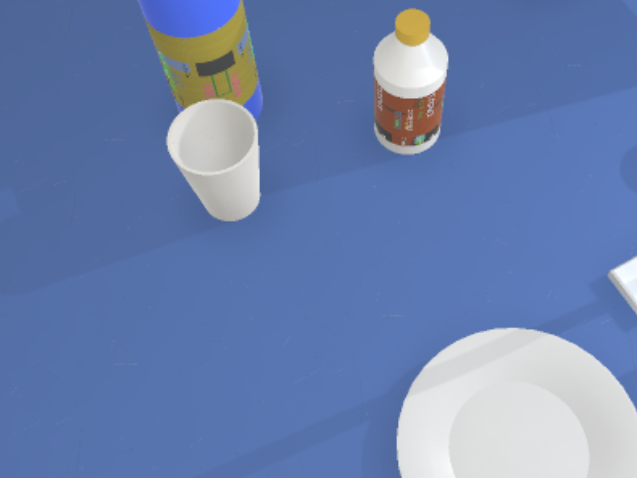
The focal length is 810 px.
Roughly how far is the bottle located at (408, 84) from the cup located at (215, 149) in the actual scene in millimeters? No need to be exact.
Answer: 197 mm.
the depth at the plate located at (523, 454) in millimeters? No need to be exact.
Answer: 673 mm.
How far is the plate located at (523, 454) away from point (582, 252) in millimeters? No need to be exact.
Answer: 201 mm.
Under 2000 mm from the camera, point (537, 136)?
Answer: Yep.
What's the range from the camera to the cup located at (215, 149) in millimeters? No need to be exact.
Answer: 782 mm.
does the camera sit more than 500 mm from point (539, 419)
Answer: Yep.
